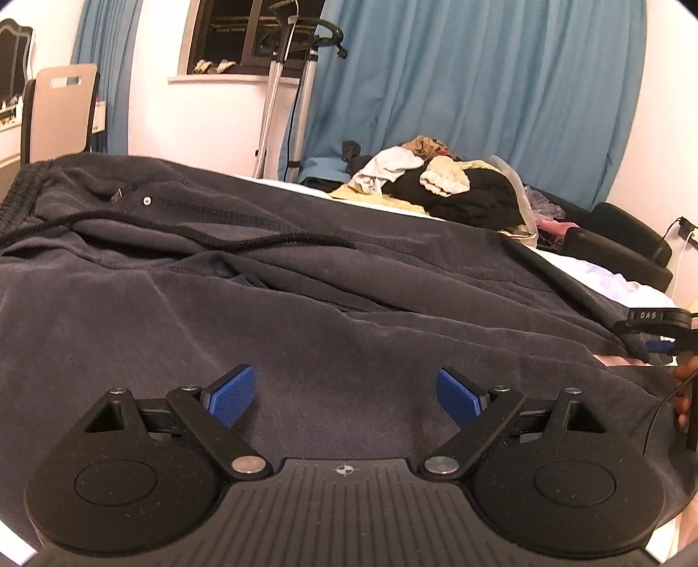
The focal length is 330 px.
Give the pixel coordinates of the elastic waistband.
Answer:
(18, 192)

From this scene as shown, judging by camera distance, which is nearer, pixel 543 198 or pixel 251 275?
pixel 251 275

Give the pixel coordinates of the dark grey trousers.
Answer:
[306, 305]

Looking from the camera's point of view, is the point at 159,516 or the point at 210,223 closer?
the point at 159,516

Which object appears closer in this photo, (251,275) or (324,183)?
(251,275)

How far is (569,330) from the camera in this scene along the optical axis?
299 millimetres

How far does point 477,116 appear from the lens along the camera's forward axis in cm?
127.8

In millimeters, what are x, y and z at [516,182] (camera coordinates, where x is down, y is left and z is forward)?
(-425, -651, 1080)

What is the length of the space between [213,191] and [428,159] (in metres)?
0.957

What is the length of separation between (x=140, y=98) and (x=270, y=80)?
2.875ft

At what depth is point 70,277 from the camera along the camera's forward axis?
17.1 centimetres

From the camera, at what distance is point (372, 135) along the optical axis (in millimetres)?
1364

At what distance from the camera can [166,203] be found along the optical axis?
329 millimetres

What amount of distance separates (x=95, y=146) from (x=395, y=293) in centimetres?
182.1

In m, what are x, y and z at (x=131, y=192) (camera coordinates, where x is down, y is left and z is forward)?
(-0.125, 0.264, 0.333)

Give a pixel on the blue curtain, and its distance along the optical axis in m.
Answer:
[480,87], 1.198 m

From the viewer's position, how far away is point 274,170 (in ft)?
4.115

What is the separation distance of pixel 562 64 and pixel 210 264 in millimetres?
1802

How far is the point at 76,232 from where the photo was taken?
259 mm

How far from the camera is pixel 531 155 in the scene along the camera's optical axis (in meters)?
1.360
